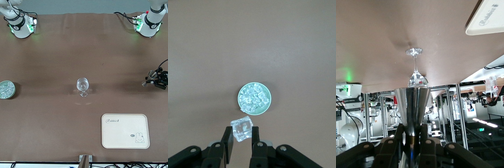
Input: Tell me how far into the scene the point at (218,136) sits, measured from the camera. (Unit: m) Answer in JSON.
Output: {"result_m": 0.618}
Input: please estimate depth for the cube @ (242,129)
(Unit: m) Answer in JSON.
Output: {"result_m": 0.175}
Input: Quick one: depth of the point at (269,101), in m? Answer in JSON.
Output: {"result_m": 0.555}
Input: What's the camera depth reading for the point at (182,159), in m? Answer in JSON.
Output: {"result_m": 0.096}
Input: How far off is the point at (330,155) from whoever took this picture, in m? Answer in JSON.
Output: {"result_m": 0.616}
Input: Find the distance between the point at (187,36) and the camera. (Unit: m) Answer in JSON.
Output: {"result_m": 0.581}
Input: i need the depth for the point at (184,139)
(Unit: m) Answer in JSON.
Output: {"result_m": 0.622}
